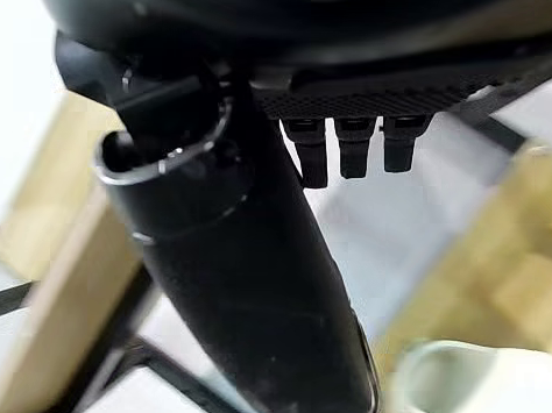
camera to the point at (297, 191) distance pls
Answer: 72 mm
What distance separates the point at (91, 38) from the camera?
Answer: 55 mm
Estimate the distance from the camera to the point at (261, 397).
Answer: 83 mm
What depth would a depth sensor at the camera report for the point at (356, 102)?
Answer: 70 mm
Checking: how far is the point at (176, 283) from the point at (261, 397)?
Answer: 38 mm
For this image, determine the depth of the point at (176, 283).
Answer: 68 mm
